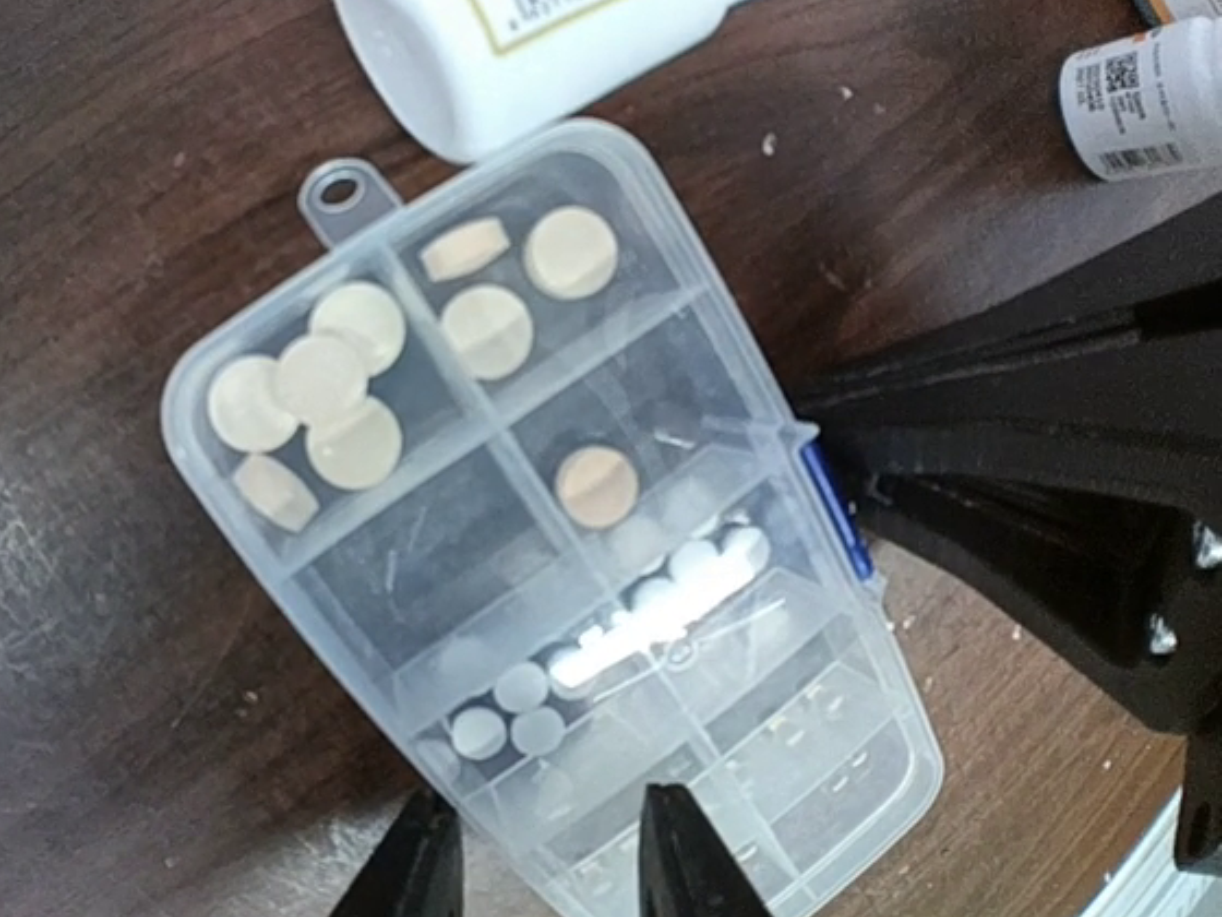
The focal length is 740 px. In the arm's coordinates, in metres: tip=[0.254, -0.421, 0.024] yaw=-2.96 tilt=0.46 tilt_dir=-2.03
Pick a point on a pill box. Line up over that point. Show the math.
Pill box: pixel (550, 662)
Where the gripper would land: (546, 808)
Error right in the picture ≈ 0.000 m
Error up in the picture ≈ 0.023 m
Picture right, in the arm's axes = (cos(yaw), sin(yaw)) = (cos(-2.96), sin(-2.96)) = (-0.984, -0.181)
Picture up, in the arm's axes = (-sin(yaw), cos(yaw)) = (0.181, -0.984)
Move = error right · picture right + error up · picture up = 0.000 · (-0.984, -0.181) + 0.023 · (0.181, -0.984) = (0.004, -0.023) m
Target = tip + move = (0.254, -0.421) + (0.004, -0.023) = (0.258, -0.444) m
Distance to move = √(0.004² + (-0.023)²) = 0.023 m
Already lined up (within 0.02 m)? 0.023 ≥ 0.02, so no
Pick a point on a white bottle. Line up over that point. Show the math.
White bottle: pixel (496, 12)
Where the gripper would land: (546, 808)
Error right in the picture ≈ -0.013 m
Error up in the picture ≈ 0.097 m
Picture right, in the arm's axes = (cos(yaw), sin(yaw)) = (cos(-2.96), sin(-2.96)) = (-0.984, -0.181)
Picture up, in the arm's axes = (-sin(yaw), cos(yaw)) = (0.181, -0.984)
Move = error right · picture right + error up · picture up = -0.013 · (-0.984, -0.181) + 0.097 · (0.181, -0.984) = (0.030, -0.093) m
Target = tip + move = (0.254, -0.421) + (0.030, -0.093) = (0.284, -0.514) m
Distance to move = √(0.030² + (-0.093)²) = 0.098 m
Already lined up (within 0.02 m)? 0.098 ≥ 0.02, so no
